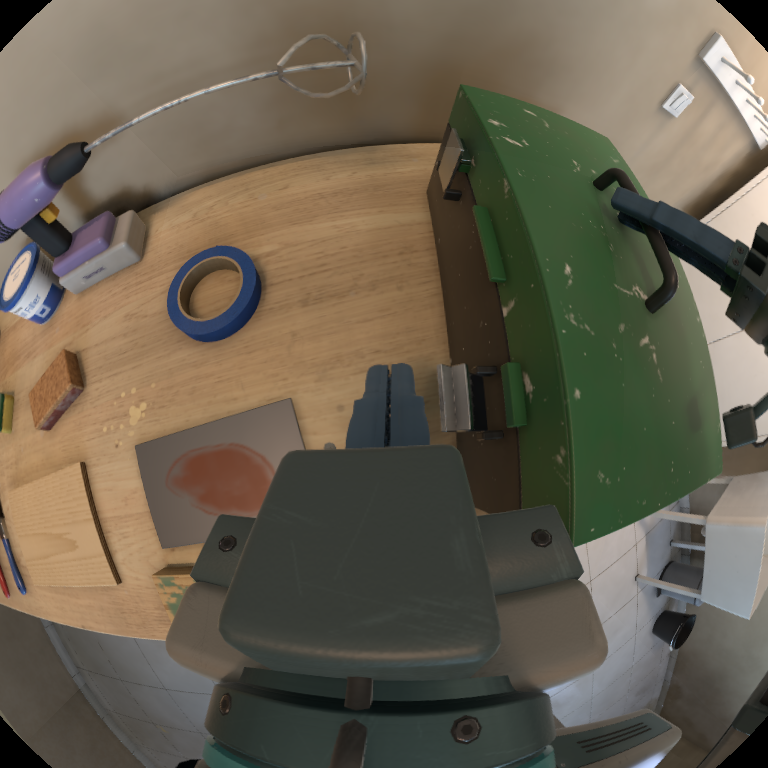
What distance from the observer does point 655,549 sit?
3.863ft

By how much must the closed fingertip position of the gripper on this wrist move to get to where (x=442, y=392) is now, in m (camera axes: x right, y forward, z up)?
(0.030, 0.005, -0.008)

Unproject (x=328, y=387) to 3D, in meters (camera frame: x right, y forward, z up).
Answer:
(-0.055, 0.302, -0.003)

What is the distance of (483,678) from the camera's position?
0.027 meters

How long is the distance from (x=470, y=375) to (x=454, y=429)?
1.80 inches

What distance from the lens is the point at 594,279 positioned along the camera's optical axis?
0.153 metres

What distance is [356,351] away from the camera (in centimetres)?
31.2

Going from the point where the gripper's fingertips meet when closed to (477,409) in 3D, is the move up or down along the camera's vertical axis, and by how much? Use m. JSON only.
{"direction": "down", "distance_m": 0.021}

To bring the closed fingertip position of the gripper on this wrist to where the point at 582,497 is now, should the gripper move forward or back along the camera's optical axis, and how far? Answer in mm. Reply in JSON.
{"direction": "back", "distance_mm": 44}

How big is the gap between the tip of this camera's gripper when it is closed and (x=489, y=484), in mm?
127

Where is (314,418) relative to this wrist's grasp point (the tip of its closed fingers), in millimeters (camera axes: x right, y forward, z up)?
(-72, 125, -37)

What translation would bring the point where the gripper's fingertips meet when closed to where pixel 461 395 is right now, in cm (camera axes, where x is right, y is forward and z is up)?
(4.2, 0.8, -1.0)

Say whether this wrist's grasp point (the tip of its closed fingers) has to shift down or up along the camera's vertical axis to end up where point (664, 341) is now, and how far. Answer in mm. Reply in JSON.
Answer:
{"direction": "up", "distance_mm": 27}

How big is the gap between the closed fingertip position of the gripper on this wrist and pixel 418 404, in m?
0.048

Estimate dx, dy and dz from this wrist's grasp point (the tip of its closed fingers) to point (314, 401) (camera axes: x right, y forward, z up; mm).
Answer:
(-73, 129, -21)

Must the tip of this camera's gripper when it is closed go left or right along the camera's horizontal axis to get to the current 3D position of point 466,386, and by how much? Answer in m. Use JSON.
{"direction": "right", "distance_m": 0.045}

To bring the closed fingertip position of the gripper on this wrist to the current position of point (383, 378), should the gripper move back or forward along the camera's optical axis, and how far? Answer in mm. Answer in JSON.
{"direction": "back", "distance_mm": 20}

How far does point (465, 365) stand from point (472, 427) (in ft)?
0.121

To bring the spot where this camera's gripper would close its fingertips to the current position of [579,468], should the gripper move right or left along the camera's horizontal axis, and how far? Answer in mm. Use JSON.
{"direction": "right", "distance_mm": 94}

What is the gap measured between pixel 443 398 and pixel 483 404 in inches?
2.09
